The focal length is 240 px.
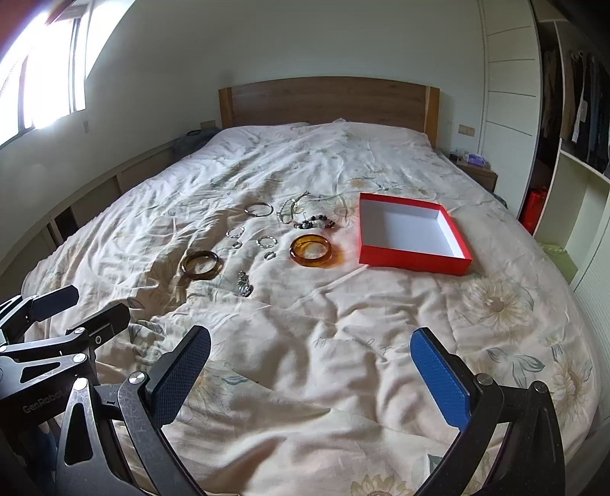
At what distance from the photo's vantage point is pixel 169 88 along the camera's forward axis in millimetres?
1400

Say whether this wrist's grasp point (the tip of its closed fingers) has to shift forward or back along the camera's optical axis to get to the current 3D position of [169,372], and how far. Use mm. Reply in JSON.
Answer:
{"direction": "back", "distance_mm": 63}

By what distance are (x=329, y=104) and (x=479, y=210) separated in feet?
5.178

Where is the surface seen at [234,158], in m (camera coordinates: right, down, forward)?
(-0.380, -0.502, 1.050)

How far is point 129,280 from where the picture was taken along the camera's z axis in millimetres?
349

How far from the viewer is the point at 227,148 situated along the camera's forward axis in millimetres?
1284

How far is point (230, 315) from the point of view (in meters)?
0.306

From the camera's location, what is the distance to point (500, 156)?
1.289m

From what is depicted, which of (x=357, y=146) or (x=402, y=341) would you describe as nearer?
(x=402, y=341)

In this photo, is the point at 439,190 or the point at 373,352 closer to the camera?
the point at 373,352

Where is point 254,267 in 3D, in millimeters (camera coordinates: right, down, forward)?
(-98, 13, 404)

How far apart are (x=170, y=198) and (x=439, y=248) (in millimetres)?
805

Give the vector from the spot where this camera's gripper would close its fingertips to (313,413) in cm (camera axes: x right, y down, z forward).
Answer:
(0.2, 11.7, 6.9)

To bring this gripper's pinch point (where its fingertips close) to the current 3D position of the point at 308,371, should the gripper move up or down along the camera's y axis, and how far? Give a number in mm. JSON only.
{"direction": "down", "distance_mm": 89}

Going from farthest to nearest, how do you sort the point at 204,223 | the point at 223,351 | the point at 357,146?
the point at 357,146, the point at 204,223, the point at 223,351

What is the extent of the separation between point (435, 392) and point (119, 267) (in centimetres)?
56.1

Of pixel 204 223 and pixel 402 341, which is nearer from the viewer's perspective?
pixel 402 341

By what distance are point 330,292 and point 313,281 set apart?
0.113ft

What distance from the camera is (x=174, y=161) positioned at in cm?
176.9

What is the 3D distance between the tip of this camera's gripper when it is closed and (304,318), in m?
0.187

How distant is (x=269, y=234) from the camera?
483 millimetres

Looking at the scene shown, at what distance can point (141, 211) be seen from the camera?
2.006 ft

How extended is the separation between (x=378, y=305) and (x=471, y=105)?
2.213 m

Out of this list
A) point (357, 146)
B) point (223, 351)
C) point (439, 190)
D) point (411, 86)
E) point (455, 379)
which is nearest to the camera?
point (455, 379)

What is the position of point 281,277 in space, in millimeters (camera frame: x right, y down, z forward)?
(-47, 29, 375)

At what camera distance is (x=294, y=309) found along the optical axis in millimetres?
329

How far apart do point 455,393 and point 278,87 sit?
212.0cm
